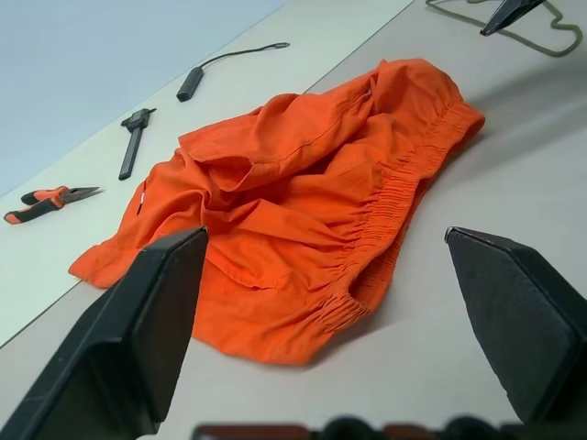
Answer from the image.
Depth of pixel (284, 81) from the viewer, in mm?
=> ~528 millimeters
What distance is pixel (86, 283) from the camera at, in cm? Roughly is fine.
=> ~35 centimeters
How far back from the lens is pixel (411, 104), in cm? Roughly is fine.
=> ~34 centimeters
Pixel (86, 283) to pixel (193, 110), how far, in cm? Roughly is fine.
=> ~33 centimeters
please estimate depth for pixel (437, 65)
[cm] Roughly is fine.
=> ~41 centimeters
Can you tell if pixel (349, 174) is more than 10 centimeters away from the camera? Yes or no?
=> yes
